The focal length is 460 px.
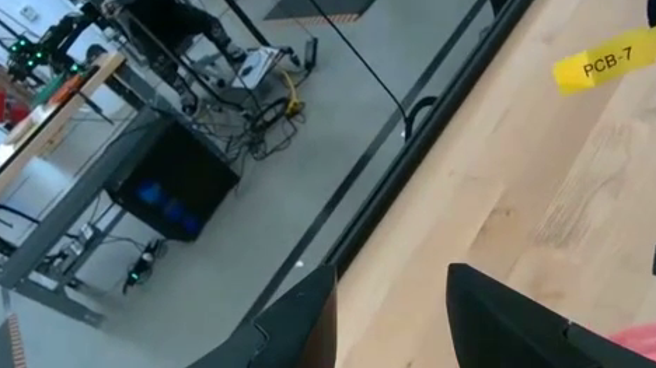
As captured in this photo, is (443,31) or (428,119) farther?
(443,31)

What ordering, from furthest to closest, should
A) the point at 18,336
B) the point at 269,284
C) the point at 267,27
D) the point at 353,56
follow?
the point at 267,27 → the point at 18,336 → the point at 353,56 → the point at 269,284

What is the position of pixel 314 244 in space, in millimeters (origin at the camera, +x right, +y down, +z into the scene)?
(-54, 253, 1895)

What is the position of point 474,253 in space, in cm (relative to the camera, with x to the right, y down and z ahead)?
(13.0, 6.2, 39.4)

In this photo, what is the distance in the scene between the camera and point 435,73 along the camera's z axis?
7.077ft

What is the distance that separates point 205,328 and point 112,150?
3.718 feet

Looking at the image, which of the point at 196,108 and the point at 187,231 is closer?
the point at 187,231

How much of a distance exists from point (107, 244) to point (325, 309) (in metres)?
3.418

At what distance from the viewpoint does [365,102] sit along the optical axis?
237.2 cm

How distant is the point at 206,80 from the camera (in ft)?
10.271

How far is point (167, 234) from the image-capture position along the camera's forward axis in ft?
7.952

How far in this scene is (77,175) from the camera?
2.492m

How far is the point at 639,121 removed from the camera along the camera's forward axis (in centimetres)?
38.2

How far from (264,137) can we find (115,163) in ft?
2.715

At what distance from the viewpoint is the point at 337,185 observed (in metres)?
2.063

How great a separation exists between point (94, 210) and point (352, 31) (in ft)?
6.405

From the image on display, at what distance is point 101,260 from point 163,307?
994 mm

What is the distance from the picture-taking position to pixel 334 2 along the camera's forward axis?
11.396 feet

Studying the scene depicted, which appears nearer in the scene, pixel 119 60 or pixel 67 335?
pixel 119 60

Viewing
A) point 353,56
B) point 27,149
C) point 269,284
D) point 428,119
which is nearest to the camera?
point 428,119

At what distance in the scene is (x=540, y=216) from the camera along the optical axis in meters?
0.380

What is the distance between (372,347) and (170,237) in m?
2.238

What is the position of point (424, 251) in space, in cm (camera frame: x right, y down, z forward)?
(9.2, 6.5, 43.0)
